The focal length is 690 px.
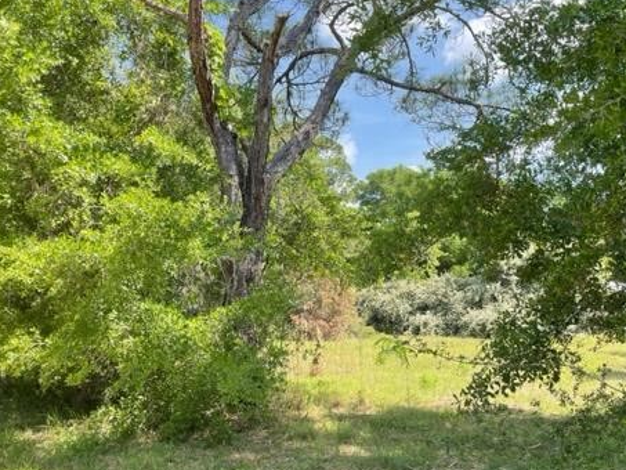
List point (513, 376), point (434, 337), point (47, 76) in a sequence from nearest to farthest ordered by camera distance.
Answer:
1. point (513, 376)
2. point (47, 76)
3. point (434, 337)

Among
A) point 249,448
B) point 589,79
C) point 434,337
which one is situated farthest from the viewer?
point 434,337

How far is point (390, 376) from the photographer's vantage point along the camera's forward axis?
12.1 metres

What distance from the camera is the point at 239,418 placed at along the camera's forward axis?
306 inches

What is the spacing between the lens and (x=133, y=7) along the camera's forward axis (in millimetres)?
9461

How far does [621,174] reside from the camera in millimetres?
3386

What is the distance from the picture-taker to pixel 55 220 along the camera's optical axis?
7407 millimetres

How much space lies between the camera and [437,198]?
5.88 meters

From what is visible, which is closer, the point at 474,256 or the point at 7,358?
the point at 474,256

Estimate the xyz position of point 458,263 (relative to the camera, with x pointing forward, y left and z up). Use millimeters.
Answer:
(7026, -1494, -292)

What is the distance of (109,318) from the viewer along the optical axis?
6.15 metres

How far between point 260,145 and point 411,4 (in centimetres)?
318

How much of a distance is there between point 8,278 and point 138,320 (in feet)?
5.31

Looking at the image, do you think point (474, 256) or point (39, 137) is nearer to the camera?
point (474, 256)

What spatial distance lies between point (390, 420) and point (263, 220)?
290 cm

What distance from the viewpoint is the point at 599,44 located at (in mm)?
3532

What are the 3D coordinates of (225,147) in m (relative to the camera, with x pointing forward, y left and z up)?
(8.60, 1.07, 1.08)

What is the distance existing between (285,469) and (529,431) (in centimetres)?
297

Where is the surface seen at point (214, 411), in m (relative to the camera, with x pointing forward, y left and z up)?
(7.24, 1.02, -1.83)

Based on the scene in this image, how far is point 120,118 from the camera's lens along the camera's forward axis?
9558mm

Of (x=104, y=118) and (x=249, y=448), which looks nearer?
(x=249, y=448)

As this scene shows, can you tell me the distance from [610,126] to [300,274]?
801 cm

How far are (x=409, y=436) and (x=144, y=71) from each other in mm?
6223
